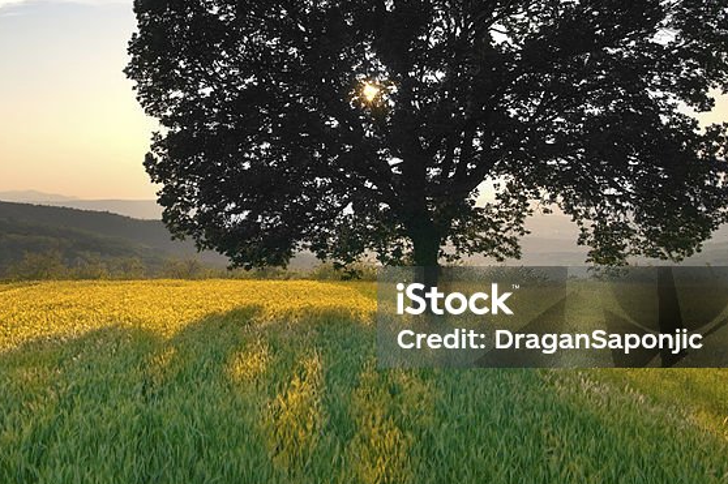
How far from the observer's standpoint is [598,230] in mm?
23171

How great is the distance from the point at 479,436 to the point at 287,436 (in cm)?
179

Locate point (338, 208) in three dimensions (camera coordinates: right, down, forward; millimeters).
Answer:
(-850, -1088, 21884)

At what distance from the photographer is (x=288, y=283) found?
1752 inches

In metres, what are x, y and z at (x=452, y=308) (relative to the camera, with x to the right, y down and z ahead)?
(2.45, 1.88, 21.27)

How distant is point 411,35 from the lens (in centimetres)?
1927

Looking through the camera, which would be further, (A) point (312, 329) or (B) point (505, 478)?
(A) point (312, 329)

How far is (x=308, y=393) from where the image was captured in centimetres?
843

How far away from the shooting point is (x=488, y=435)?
694 centimetres

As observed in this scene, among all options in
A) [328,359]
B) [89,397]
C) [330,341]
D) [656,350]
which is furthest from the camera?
[656,350]

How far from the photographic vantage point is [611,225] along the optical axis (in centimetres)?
2284

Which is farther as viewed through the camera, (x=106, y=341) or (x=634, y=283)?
(x=634, y=283)

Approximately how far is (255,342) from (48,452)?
7.69 meters

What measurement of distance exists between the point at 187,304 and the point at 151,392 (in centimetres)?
1624

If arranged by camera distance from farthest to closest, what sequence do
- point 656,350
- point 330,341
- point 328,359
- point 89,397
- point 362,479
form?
point 656,350 > point 330,341 > point 328,359 > point 89,397 > point 362,479

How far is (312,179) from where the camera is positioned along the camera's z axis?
21277 mm

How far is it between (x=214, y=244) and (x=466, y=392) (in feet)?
45.8

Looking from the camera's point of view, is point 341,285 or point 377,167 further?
point 341,285

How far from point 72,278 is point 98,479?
190 feet

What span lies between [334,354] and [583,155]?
12254 millimetres

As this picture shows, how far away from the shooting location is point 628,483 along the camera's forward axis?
583cm

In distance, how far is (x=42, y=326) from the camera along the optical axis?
14.9 metres

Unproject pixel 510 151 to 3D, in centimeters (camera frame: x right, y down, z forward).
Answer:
(427, -275, 2151)
